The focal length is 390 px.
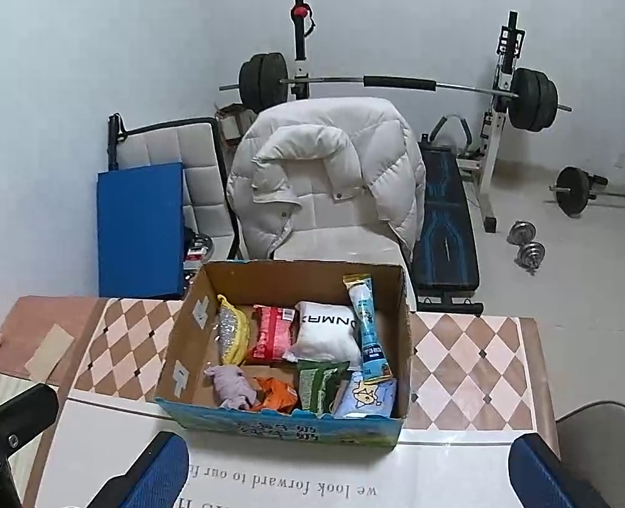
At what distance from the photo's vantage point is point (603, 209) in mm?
1962

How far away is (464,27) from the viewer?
163.0 centimetres

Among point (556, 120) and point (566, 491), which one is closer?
point (566, 491)

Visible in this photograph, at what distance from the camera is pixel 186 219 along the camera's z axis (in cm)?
127.2

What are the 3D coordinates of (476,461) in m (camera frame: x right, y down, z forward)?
(0.226, 0.280, 0.445)

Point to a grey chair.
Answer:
(611, 456)

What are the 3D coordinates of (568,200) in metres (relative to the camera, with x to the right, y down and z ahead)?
(1.443, -0.372, 1.875)

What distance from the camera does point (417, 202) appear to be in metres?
1.180

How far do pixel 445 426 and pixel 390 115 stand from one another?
845mm

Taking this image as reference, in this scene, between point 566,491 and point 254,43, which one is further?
point 254,43

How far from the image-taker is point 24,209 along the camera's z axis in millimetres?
798

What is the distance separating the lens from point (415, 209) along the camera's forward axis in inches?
46.15

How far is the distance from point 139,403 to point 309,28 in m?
1.700

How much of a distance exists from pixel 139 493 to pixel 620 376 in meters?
1.724

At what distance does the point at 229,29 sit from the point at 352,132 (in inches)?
49.43

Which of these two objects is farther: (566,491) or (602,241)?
(602,241)

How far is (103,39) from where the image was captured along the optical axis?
98.1 centimetres

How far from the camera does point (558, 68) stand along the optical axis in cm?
164.1
